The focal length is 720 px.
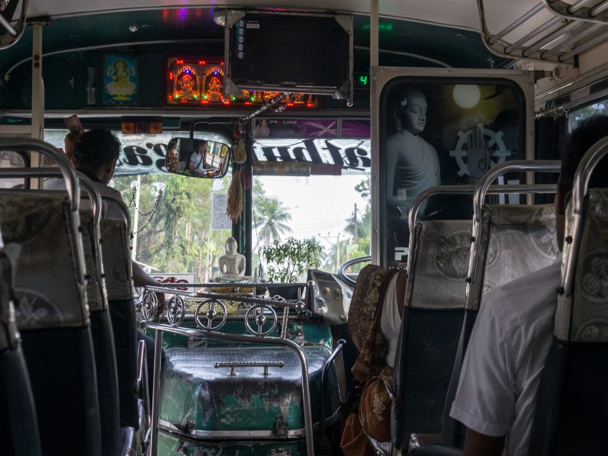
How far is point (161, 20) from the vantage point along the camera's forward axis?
6.07m

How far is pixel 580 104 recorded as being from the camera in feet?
14.2

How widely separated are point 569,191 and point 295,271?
184 inches

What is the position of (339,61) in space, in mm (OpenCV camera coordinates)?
(255, -1186, 5163)

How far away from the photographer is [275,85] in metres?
5.01

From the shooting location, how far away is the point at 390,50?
6705 mm

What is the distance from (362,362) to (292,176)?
464 cm

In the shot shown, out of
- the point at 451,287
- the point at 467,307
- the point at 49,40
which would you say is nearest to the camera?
the point at 467,307

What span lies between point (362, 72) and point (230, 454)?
4823 mm

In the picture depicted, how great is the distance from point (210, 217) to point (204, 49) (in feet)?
5.48

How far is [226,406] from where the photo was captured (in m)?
3.06

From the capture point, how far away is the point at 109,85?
682 centimetres

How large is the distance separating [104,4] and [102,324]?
361cm

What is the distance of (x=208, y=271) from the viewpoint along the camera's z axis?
7.58m

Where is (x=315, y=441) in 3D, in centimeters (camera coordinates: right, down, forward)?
(5, 98, 334)

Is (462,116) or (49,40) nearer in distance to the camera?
(462,116)

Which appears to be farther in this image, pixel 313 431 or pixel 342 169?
pixel 342 169

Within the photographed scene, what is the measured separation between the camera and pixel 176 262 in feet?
24.6

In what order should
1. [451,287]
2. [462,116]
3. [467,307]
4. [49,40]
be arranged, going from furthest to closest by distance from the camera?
[49,40]
[462,116]
[451,287]
[467,307]

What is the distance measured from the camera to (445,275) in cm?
244

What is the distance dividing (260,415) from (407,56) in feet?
15.3

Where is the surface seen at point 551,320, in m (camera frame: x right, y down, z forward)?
(0.45, 0.17, 1.32)

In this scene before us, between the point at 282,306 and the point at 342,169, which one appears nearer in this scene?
the point at 282,306
